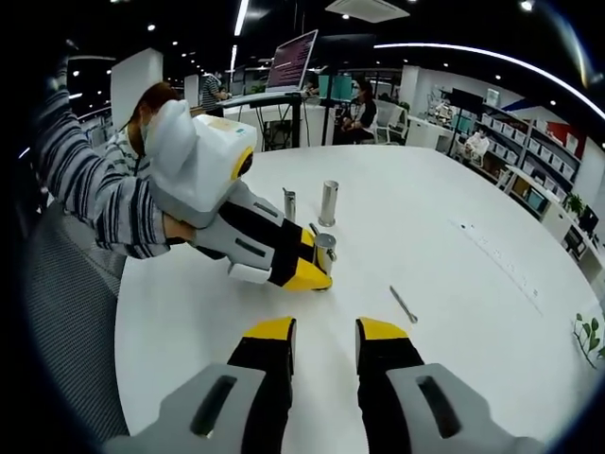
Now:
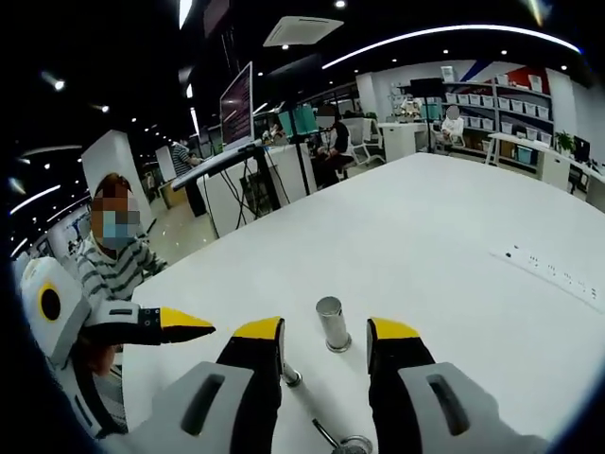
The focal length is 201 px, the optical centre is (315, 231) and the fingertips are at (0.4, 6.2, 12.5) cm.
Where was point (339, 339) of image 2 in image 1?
[328, 217]
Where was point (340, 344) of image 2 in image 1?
[328, 221]
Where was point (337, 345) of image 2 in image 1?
[325, 221]
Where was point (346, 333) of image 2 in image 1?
[333, 215]
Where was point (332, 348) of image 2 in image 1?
[322, 223]
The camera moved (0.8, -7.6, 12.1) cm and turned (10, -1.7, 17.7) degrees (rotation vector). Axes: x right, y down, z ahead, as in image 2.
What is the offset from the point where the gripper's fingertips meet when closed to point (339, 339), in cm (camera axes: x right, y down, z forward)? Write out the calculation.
Same point in image 1: (328, 217)
Lens distortion: too large to triangulate
Depth by eye ≈ 15.7 cm
Right of the camera ≈ 2.2 cm
Down from the camera ≈ 9.4 cm
Offset = (right, down, depth) - fingertips = (2.2, 9.4, 15.7) - (0.4, 6.2, 12.5) = (1.8, 3.2, 3.2) cm
Would the fingertips close on that exact spot? no
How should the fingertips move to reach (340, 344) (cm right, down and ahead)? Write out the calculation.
Same point in image 1: (328, 221)
Lens distortion: too large to triangulate
Depth by eye ≈ 16.2 cm
Right of the camera ≈ 2.3 cm
Down from the camera ≈ 10.4 cm
Offset = (right, down, depth) - fingertips = (2.3, 10.4, 16.2) - (0.4, 6.2, 12.5) = (1.9, 4.2, 3.7) cm
Would the fingertips close on that exact spot? no
